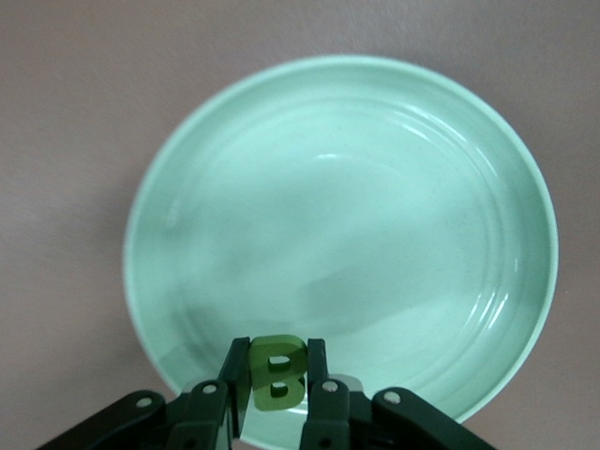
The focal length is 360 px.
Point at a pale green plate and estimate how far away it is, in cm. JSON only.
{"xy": [355, 215], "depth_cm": 18.1}
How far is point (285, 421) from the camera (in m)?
0.199
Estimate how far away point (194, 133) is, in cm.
15.2
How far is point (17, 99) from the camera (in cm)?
17.0
